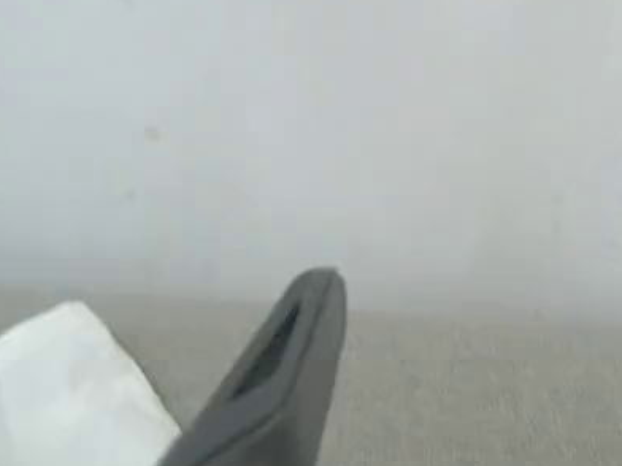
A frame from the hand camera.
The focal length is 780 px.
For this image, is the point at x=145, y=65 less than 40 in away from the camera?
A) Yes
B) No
A
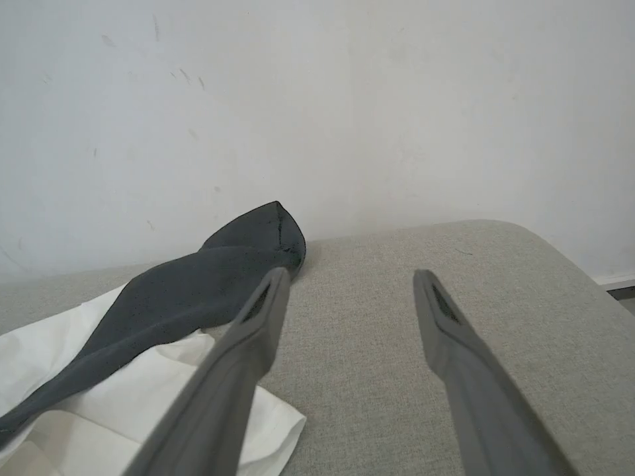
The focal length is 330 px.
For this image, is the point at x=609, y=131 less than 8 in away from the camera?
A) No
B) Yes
A
